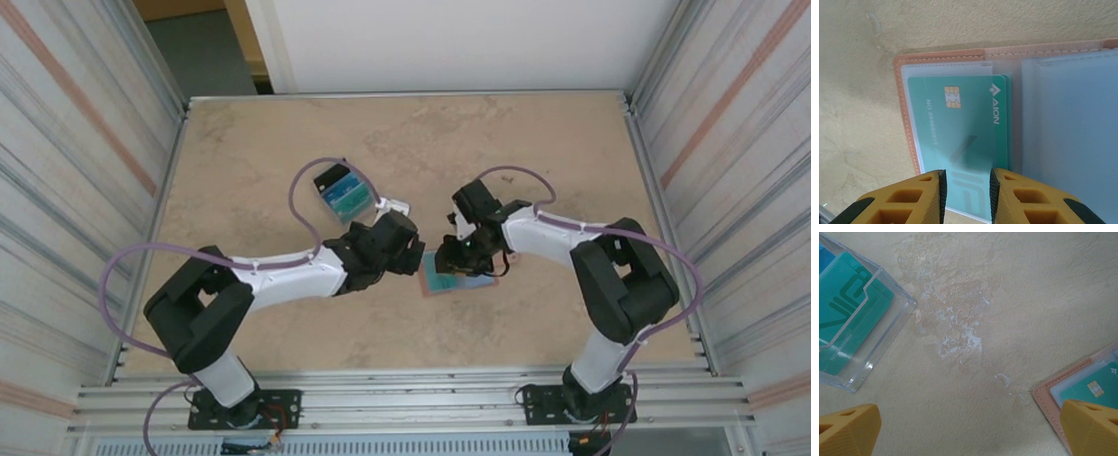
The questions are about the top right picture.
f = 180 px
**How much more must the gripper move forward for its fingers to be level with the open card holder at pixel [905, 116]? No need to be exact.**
approximately 4 centimeters

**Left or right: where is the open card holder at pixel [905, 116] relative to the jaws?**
left

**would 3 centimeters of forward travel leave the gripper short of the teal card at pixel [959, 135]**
no

